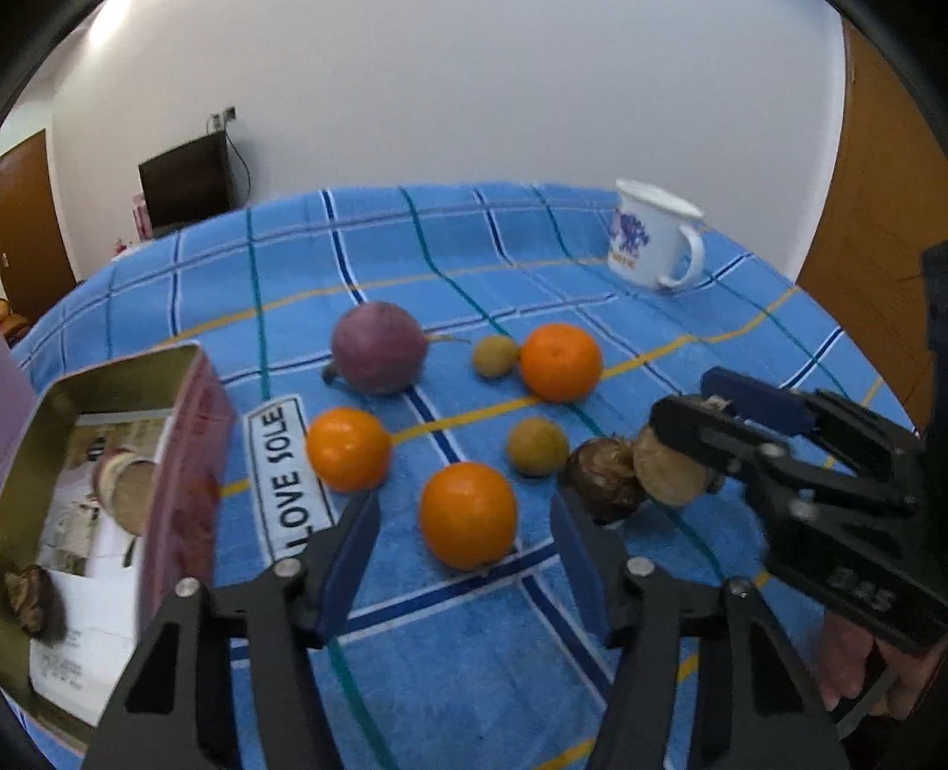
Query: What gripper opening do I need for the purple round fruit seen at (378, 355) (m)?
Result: 0.048 meters.
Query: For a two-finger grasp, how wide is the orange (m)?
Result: 0.035 meters.
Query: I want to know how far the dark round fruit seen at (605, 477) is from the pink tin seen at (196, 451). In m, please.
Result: 0.176 meters.
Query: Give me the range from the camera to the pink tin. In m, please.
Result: 0.126 meters.
